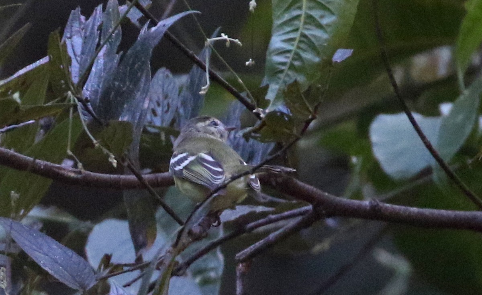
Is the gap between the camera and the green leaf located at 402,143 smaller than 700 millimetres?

No

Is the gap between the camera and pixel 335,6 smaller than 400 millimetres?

No

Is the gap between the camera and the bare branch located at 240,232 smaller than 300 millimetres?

No

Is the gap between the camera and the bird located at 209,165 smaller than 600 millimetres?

No

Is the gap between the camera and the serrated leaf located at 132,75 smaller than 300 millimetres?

No

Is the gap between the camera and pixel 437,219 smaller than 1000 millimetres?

Yes

